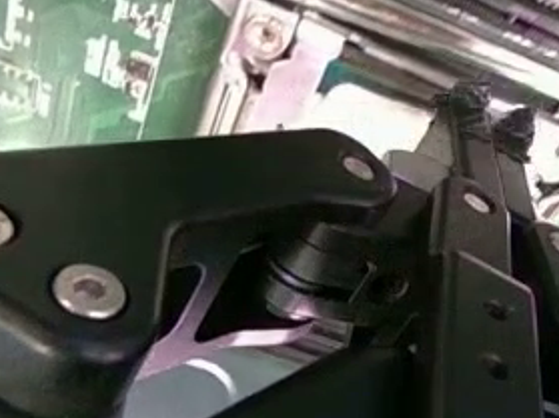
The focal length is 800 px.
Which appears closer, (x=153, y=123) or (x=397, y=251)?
(x=397, y=251)

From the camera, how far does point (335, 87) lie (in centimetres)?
15.9

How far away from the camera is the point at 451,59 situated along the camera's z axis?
155mm

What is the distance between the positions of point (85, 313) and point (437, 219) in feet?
0.173

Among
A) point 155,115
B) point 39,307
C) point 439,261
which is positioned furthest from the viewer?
point 155,115

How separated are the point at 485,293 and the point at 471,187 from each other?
31mm

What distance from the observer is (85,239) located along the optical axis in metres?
0.082

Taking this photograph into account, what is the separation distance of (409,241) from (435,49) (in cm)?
5.6

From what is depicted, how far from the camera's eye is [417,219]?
116mm

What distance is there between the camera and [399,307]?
0.106 m

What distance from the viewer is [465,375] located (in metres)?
0.077

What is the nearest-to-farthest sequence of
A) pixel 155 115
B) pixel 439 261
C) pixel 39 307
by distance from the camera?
pixel 39 307
pixel 439 261
pixel 155 115

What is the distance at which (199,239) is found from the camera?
0.303 ft

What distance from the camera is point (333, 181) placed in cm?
10.7

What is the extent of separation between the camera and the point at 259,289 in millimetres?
110

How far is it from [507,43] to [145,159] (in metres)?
0.085

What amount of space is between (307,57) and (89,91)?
5.5 centimetres

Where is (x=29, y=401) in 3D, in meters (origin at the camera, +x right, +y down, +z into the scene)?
(-0.022, 0.017, 0.075)

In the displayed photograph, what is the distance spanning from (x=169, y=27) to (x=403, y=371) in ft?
0.345

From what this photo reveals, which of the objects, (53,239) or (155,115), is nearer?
(53,239)

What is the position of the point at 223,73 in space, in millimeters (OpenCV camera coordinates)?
(-11, -28, 166)

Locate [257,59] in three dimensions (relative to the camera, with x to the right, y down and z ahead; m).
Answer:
(-0.004, -0.031, 0.165)

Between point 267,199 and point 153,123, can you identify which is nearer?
point 267,199
